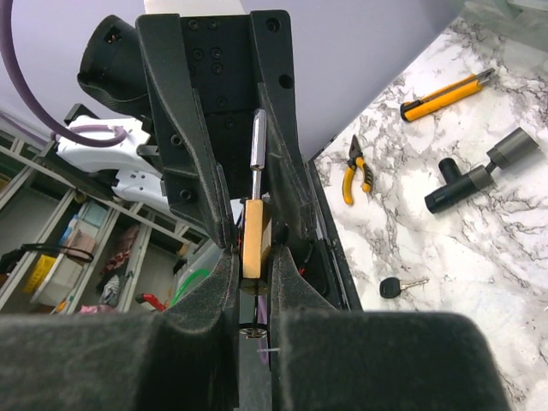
Find the distance between the key at (401, 286) and the camera. Give it in cm.
40.9 cm.
At what distance from the camera does the point at (1, 201) appear (cm)?
204.8 cm.
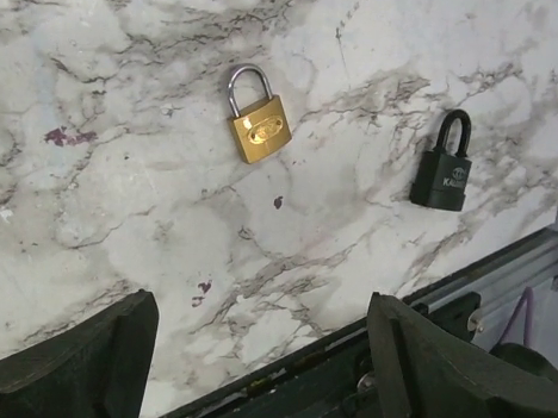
Find the distance between the brass padlock at (259, 131) and the camera. Give it in cm.
30.0 cm.
At what distance from the camera does the black padlock at (442, 175) appear (cm)?
40.7 cm.
